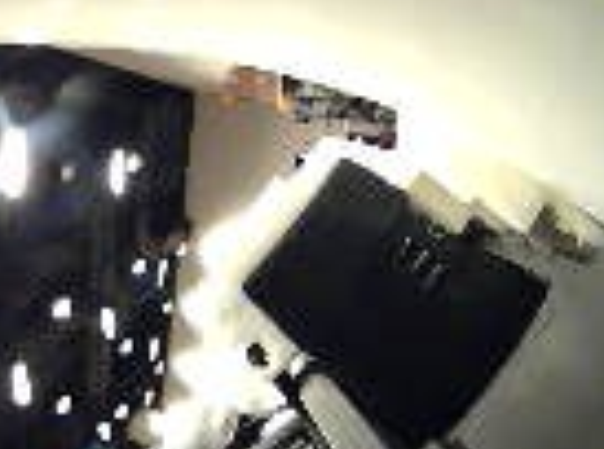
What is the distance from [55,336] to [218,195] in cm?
345.6

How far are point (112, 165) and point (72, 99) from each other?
1.092 meters

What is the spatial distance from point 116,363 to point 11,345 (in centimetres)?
253.3

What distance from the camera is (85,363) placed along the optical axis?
419.1cm

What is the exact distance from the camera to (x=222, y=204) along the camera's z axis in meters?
5.824

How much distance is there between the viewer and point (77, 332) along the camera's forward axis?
3.867 meters

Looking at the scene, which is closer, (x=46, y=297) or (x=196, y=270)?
(x=46, y=297)

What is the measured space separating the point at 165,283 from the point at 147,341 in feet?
3.762

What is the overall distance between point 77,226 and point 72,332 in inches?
60.10

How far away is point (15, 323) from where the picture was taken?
280.1cm

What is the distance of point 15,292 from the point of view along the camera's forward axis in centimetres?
272.8

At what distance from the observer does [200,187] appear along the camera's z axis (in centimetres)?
584.6

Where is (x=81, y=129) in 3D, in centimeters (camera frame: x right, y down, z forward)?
(-240.6, -97.8, 307.1)

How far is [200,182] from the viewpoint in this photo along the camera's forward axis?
5.823 metres

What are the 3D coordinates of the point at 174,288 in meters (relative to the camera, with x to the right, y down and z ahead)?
(-2.359, 1.326, 6.333)

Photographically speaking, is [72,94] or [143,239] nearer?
[72,94]

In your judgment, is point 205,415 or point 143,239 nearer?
point 205,415

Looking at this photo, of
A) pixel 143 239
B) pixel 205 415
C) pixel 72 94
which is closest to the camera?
pixel 205 415

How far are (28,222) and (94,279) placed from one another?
1.423 meters

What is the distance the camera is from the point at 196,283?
20.299ft

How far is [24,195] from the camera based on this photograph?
2557mm

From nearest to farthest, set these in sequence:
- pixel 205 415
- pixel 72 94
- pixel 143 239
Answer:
pixel 205 415, pixel 72 94, pixel 143 239

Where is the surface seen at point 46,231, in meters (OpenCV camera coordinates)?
(-2.664, 0.229, 2.958)
